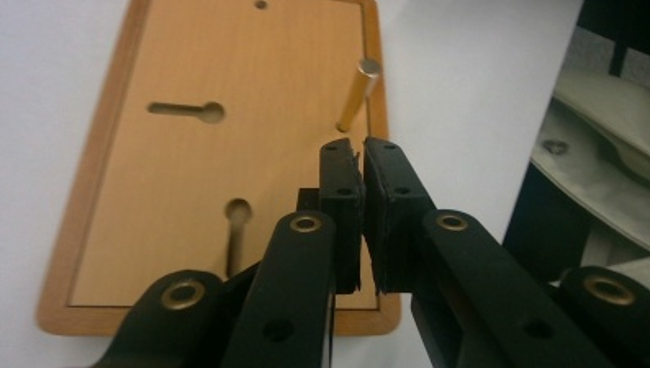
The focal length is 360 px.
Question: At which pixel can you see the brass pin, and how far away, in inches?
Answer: [357, 94], 5.1 inches

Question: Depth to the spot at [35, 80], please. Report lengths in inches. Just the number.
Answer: 6.4

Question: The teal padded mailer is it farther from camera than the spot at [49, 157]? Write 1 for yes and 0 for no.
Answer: teal padded mailer not visible

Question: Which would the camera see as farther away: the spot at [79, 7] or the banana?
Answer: no banana in this image

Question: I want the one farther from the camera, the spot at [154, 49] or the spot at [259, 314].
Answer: spot at [154, 49]

